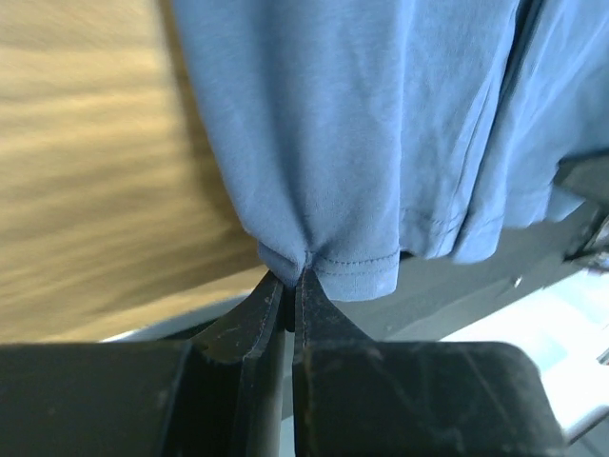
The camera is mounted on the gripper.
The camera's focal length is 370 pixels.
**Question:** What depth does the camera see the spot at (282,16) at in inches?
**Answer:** 4

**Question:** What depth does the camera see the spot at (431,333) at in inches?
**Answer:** 12

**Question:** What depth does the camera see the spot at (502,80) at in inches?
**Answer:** 6

